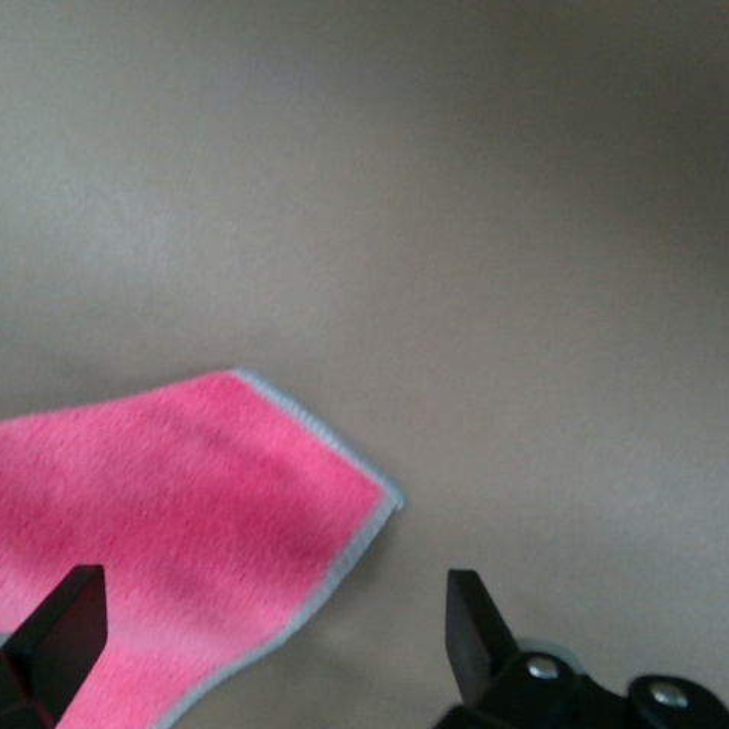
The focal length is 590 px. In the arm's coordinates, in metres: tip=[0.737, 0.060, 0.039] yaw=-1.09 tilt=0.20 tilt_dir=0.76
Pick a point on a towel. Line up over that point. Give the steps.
Towel: pixel (224, 509)
Spot straight below the gripper: (293, 553)
Error right in the picture: about -0.023 m
Error up in the picture: about 0.014 m
Picture right, in the arm's axes = (cos(yaw), sin(yaw)) = (cos(-1.09), sin(-1.09)) = (0.462, -0.887)
Picture up, in the arm's axes = (-sin(yaw), cos(yaw)) = (0.887, 0.462)
Move = error right * picture right + error up * picture up = -0.023 * (0.462, -0.887) + 0.014 * (0.887, 0.462) = (0.002, 0.027) m
New position = tip + move = (0.737, 0.060) + (0.002, 0.027) = (0.739, 0.087) m
Distance to move = sqrt(0.002^2 + 0.027^2) = 0.027 m
Lined up before moving (within 0.02 m)? 0.027 >= 0.02, so no
